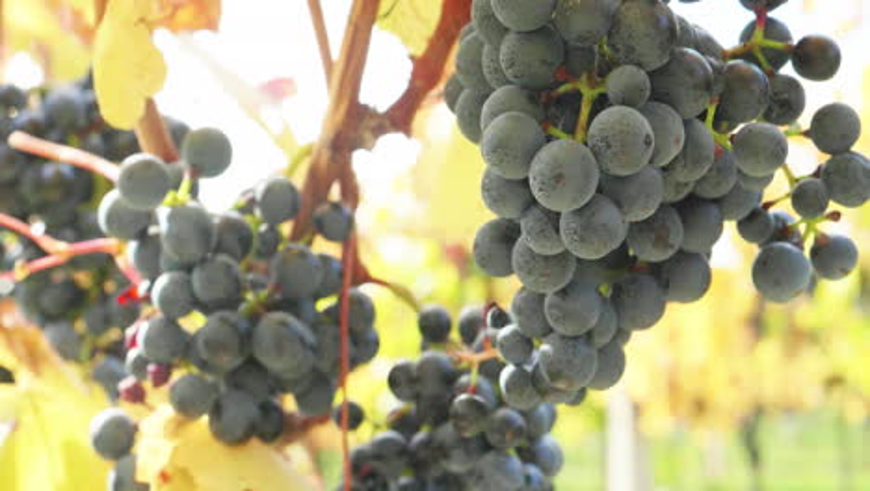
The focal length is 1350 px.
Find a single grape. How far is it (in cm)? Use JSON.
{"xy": [564, 175], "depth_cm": 25.5}
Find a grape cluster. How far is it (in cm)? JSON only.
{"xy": [233, 296], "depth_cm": 32.8}
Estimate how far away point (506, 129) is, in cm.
26.2
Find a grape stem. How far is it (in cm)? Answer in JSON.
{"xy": [64, 155], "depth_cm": 36.6}
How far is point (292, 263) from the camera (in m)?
0.334
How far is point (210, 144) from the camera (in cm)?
33.2
